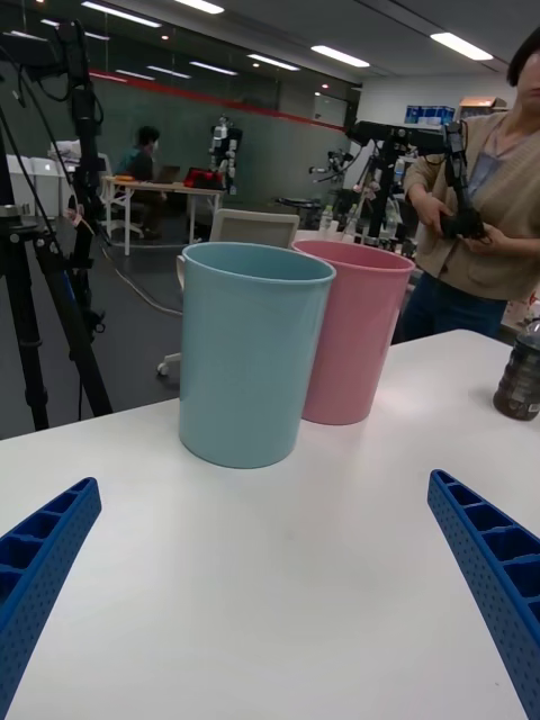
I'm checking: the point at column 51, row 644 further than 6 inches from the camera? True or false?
True.
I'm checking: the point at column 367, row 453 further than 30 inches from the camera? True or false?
False.
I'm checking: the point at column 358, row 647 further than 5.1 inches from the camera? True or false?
True.
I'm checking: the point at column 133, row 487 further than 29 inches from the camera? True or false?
False.
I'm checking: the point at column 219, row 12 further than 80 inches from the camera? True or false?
True.
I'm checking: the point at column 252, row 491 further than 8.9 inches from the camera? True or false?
True.
